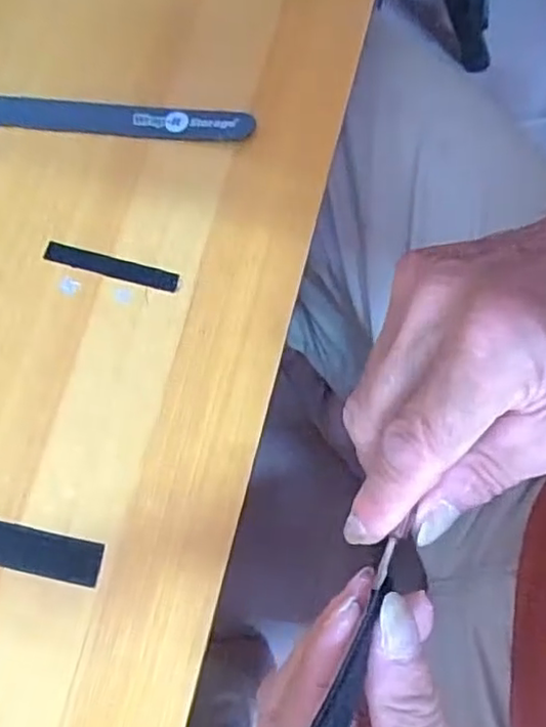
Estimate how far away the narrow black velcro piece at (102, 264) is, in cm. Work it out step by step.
Edge pixels: (45, 250), (178, 285)
Physical size ≈ 7.1 cm
Size in pixels = sqrt((178 - 45)^2 + (285 - 250)^2) = 138 px
Focal length ≈ 660 px
Depth = focal length * physical size / size in pixels = 660 * 7.1 / 138 = 34.0 cm
